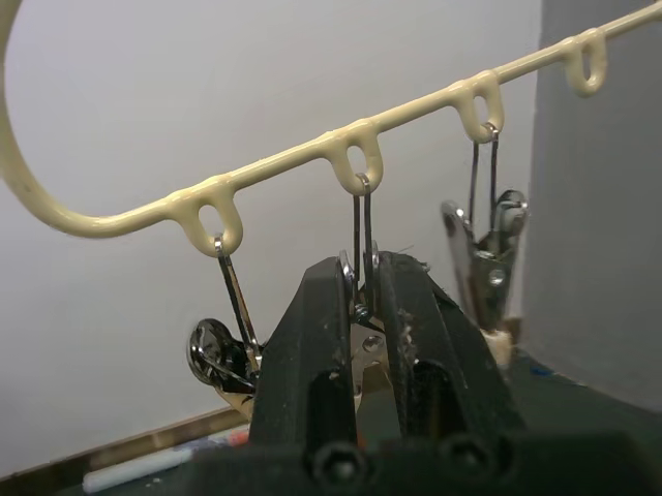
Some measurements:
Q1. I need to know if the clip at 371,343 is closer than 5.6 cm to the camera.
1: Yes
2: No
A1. 2

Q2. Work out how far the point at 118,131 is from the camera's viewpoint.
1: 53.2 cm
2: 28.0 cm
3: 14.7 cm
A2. 1

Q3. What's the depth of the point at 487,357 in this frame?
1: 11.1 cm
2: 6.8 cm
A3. 2

